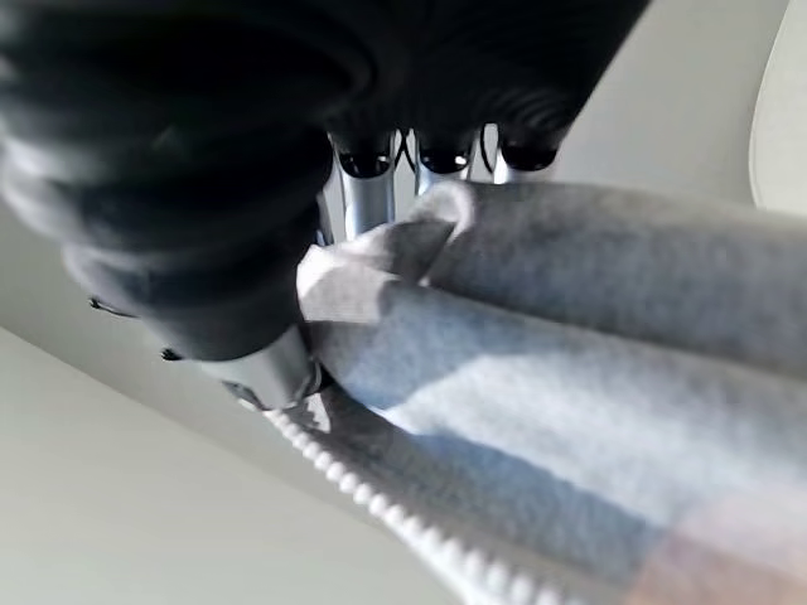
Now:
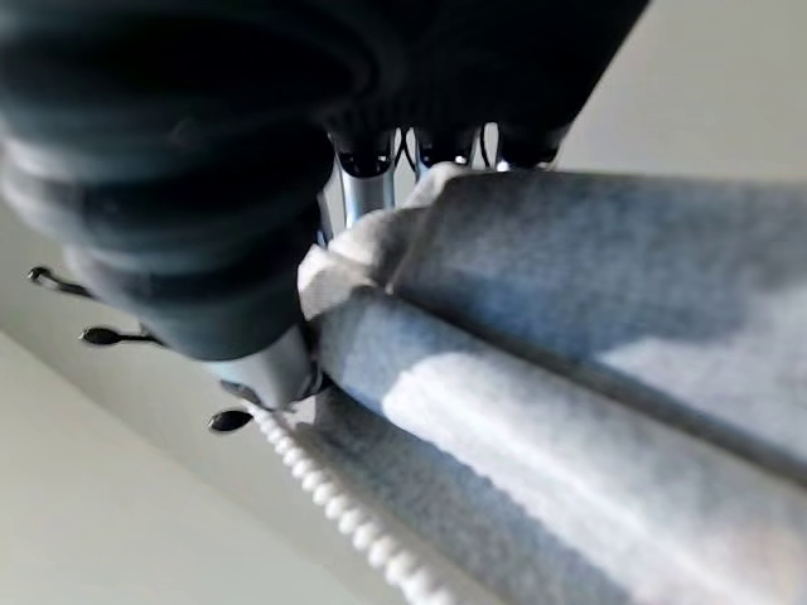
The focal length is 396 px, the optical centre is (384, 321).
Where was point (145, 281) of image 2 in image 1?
on the gripper
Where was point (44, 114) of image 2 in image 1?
on the gripper
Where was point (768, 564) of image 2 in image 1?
out of view
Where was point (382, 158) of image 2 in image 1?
on the gripper
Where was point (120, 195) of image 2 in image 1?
on the gripper
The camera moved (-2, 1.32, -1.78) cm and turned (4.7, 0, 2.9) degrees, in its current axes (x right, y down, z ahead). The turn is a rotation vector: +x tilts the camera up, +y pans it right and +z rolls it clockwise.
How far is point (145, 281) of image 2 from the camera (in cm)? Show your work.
Same point in image 1: it moves with the camera, so can't triangulate
Depth by eye ≈ 6.2 cm
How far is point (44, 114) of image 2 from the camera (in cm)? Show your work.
Same point in image 1: it moves with the camera, so can't triangulate
Depth by eye ≈ 4.2 cm
